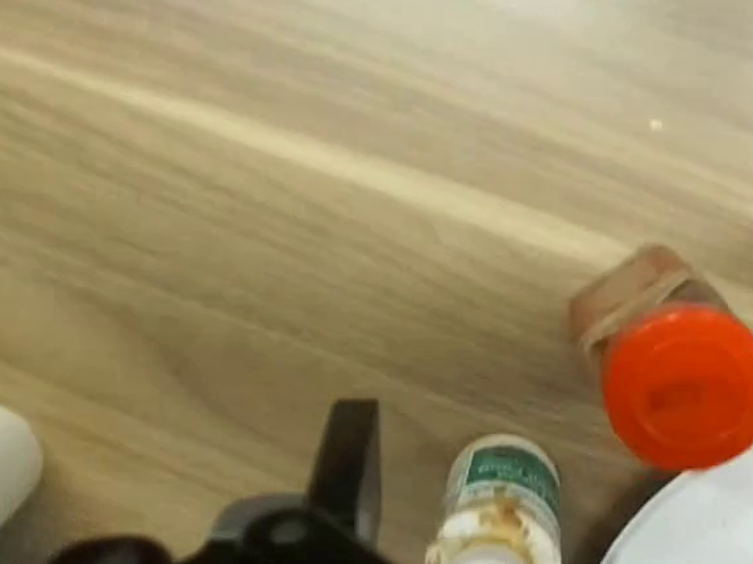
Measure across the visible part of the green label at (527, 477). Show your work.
Physical size ≈ 3.2 cm
Edge pixels: (471, 458), (558, 489)
Size in pixels = √((558 - 471)² + (489 - 458)²) = 92 px
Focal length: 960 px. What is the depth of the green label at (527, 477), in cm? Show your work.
Distance from the camera = focal length × physical size / size in pixels = 960 × 3.2 / 92 = 33.4 cm
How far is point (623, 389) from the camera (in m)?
0.247
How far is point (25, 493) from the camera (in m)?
0.373
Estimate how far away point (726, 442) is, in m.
0.248
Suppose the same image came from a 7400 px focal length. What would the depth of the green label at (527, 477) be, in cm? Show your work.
Distance from the camera = focal length × physical size / size in pixels = 7400 × 3.2 / 92 = 257.4 cm
